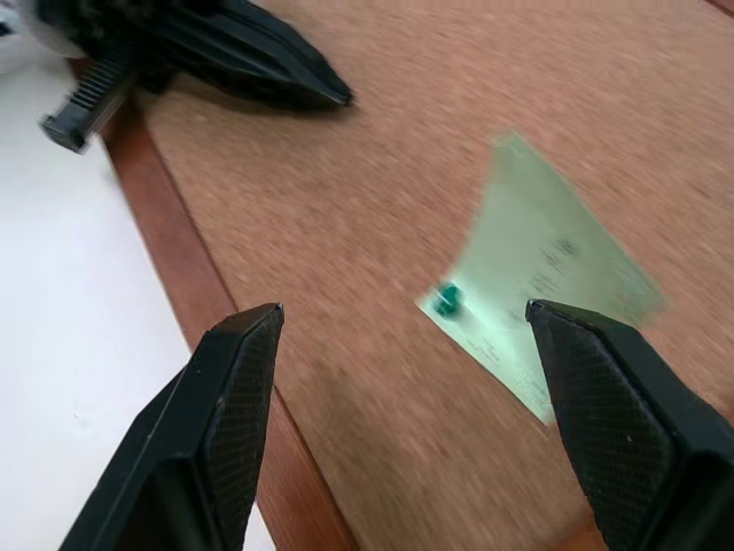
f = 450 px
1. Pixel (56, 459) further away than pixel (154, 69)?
No.
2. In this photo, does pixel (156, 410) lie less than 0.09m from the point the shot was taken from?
Yes.
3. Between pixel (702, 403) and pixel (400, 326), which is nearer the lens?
Pixel (702, 403).
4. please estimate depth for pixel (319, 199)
0.166m.
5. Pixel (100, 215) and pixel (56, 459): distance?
0.090m.
